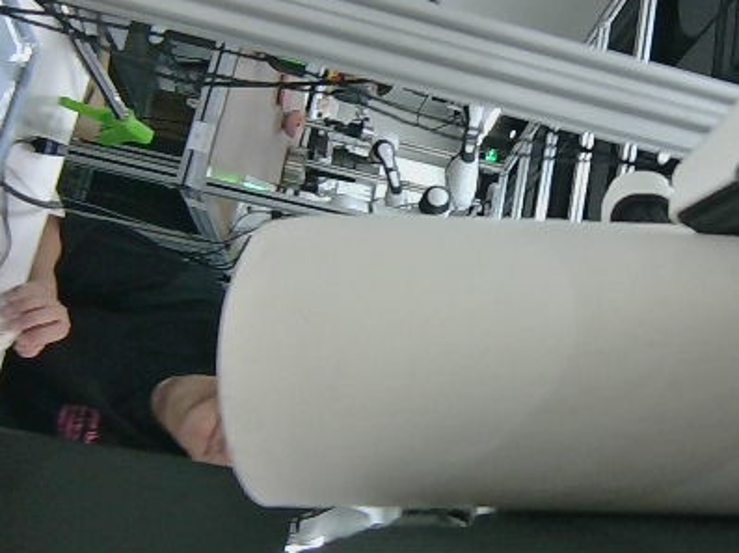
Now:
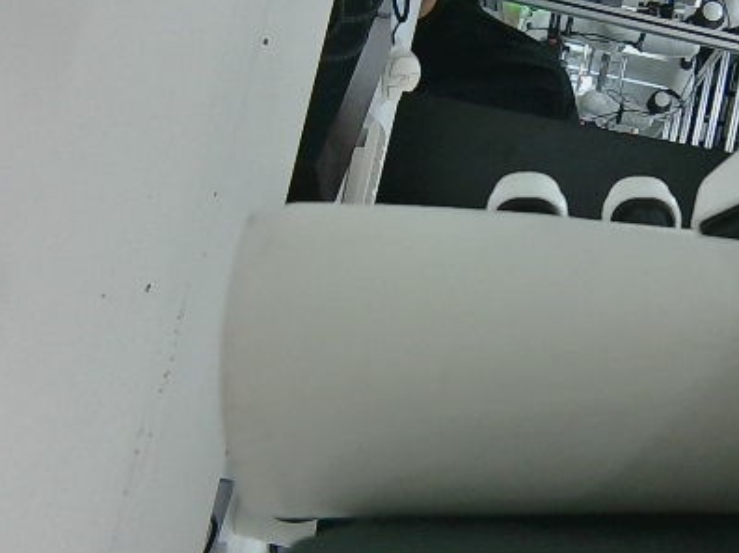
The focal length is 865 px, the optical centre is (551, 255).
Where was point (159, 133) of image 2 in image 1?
out of view
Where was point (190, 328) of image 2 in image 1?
out of view
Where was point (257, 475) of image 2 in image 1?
moved
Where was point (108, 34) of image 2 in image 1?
out of view
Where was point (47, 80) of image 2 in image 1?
out of view
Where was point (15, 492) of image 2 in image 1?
out of view
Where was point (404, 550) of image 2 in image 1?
on the gripper
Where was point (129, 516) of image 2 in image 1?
out of view
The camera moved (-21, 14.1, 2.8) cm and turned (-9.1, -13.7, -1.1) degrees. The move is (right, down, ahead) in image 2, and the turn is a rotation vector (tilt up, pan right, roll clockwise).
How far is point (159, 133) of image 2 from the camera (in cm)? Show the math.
Match in image 1: out of view, so can't triangulate
Depth ≈ 36.1 cm
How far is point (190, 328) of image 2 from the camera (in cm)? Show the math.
Match in image 1: out of view, so can't triangulate
Depth ≈ 43.9 cm
